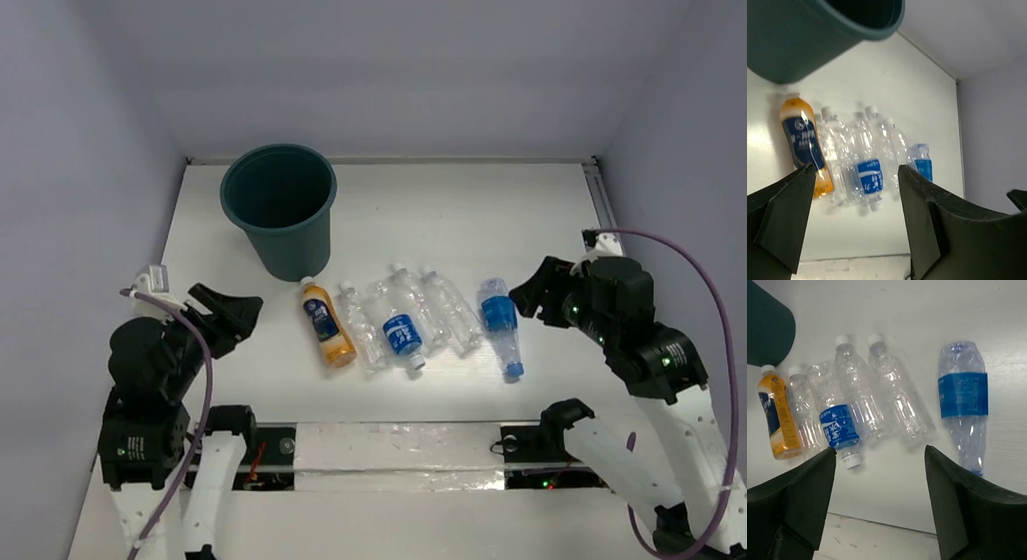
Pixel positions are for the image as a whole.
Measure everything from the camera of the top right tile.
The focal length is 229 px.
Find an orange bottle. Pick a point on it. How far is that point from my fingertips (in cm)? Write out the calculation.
Where the fingertips would meet: at (855, 168), depth ≈ 14.9 cm
Orange bottle: at (803, 142), depth ≈ 40.3 cm
Ahead = object depth − fingertip depth = 40.3 − 14.9 = 25.4 cm
Right of the fingertips ≈ -10.3 cm
Down from the fingertips ≈ -1.7 cm
Straight-line distance = √(ahead² + right² + down²) = √(25.4² + (-10.3)² + (-1.7)²) = 27.5 cm
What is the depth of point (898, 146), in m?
0.654
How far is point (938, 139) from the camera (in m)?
0.808
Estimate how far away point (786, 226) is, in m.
0.098
